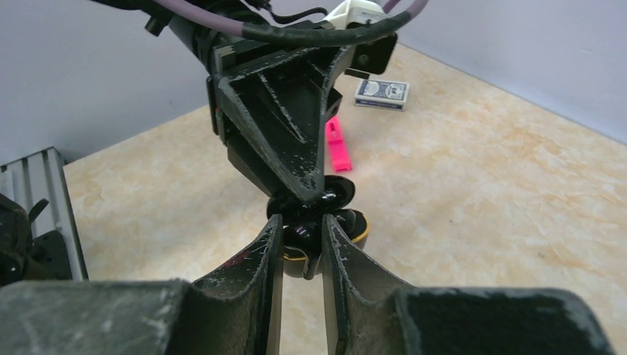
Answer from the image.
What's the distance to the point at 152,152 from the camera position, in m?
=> 0.528 m
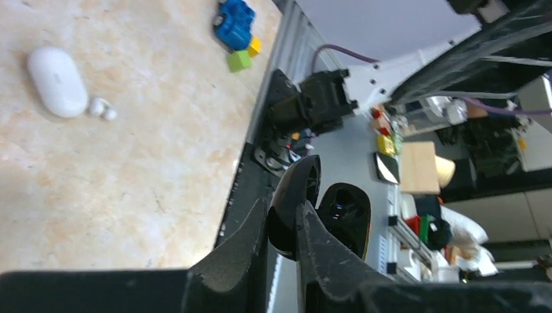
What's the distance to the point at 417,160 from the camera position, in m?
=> 2.743 m
